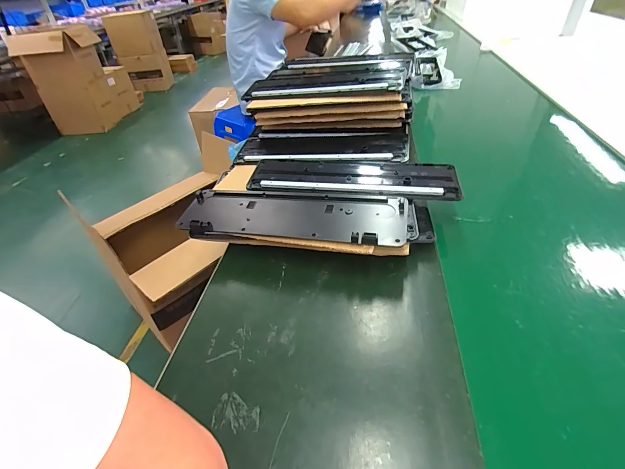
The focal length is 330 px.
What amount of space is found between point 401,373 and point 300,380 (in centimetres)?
11.0

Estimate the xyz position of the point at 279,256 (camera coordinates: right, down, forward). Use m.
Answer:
(-0.054, 0.034, 0.520)

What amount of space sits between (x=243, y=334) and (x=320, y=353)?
0.335 ft

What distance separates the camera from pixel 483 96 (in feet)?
6.487

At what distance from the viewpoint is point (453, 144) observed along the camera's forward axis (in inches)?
88.98

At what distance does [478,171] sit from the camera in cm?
220.2

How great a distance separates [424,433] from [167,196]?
3.729 ft

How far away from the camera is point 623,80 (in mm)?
1589

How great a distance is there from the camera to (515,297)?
17.96 inches

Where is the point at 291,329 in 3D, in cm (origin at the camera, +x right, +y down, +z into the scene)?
(-2.8, 12.0, 42.4)

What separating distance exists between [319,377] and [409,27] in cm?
208.5

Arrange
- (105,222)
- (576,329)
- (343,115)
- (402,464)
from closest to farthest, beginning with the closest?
(402,464) < (576,329) < (343,115) < (105,222)

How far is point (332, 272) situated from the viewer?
49.5cm

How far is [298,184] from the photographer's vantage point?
1.879 ft

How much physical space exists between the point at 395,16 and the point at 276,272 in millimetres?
2518

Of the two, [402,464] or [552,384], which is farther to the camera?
[552,384]

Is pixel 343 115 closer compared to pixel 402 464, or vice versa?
pixel 402 464

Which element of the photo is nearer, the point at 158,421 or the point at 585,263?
the point at 158,421

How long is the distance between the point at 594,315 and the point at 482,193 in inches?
77.36

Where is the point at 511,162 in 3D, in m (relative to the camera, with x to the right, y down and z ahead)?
(1.174, -0.430, 2.022)

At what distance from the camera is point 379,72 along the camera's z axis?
2.369 ft

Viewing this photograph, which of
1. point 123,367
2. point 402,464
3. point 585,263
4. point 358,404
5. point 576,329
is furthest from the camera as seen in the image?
point 585,263

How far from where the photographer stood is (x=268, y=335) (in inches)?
16.55
